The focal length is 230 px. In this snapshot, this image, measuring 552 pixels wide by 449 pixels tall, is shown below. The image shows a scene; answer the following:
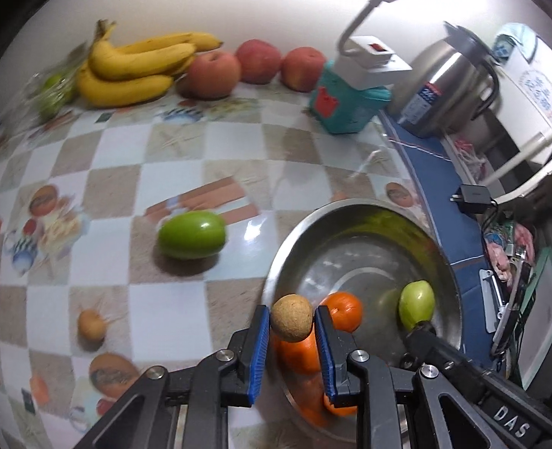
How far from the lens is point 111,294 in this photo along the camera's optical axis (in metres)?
0.15

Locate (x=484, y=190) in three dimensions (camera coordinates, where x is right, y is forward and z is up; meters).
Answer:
(0.378, 0.294, 0.077)

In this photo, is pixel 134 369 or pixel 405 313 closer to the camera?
pixel 134 369

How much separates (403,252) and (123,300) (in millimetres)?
282

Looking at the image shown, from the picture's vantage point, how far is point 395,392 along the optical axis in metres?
0.06

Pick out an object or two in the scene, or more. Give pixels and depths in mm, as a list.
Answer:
- green apple [192, 233]: 158 mm
- worktop [134, 165]: 203 mm
- small tan fruit [291, 317]: 110 mm

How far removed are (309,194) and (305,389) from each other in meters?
0.18

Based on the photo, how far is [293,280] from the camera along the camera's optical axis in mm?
183

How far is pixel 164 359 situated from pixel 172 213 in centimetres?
12.2

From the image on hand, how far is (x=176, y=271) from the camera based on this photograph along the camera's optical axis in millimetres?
173

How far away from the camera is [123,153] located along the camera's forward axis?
0.20 metres

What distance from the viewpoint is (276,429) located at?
0.433 feet

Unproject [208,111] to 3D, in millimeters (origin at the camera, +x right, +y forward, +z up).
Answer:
(-85, 258, 143)

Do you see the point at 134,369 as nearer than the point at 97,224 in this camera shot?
Yes

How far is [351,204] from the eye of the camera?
206 mm

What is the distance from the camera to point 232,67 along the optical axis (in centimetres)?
24.0

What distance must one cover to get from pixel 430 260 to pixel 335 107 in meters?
0.22

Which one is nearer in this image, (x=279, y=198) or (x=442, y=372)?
(x=442, y=372)
